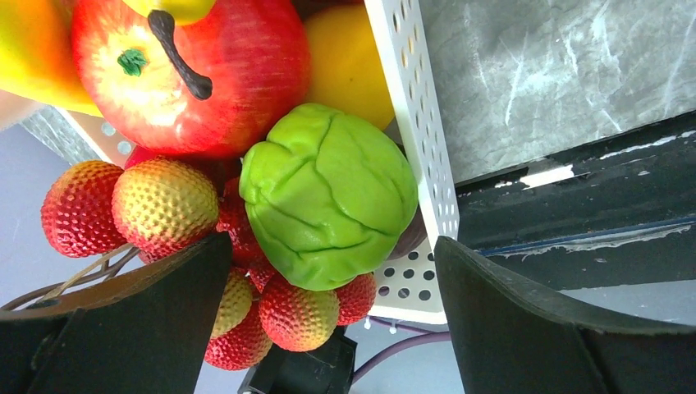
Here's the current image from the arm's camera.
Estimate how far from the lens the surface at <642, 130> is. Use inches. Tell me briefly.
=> The range from the camera to the surface at <642, 130> is 7.4 inches.
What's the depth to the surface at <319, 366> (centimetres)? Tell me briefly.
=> Along the camera's viewing axis, the surface at <319, 366> is 26.4 centimetres out.
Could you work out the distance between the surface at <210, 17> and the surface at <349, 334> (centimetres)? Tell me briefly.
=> Straight-line distance, the surface at <210, 17> to the surface at <349, 334>: 44.7 centimetres.
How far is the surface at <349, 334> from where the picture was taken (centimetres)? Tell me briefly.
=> Relative to the camera, the surface at <349, 334> sits at a depth of 47.8 centimetres.
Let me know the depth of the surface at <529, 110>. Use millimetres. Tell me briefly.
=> The camera sees the surface at <529, 110> at a depth of 199 millimetres.
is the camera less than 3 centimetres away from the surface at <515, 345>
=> no
